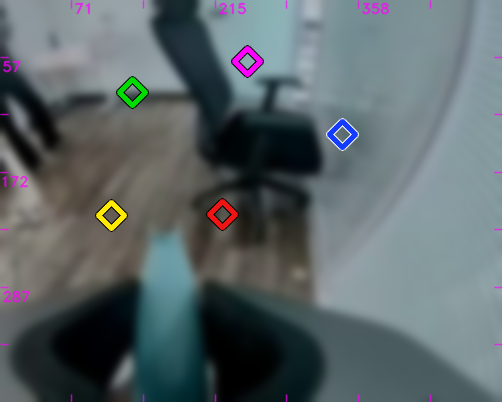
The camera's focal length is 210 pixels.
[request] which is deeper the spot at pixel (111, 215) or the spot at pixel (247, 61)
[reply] spot at pixel (247, 61)
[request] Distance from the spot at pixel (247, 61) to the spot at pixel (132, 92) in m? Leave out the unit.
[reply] 1.66
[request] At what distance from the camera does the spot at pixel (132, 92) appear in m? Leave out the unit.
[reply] 2.35
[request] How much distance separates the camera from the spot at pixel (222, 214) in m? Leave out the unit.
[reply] 1.23
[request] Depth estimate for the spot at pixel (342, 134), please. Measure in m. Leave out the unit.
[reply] 1.01
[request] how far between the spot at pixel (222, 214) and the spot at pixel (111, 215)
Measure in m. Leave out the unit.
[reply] 0.69
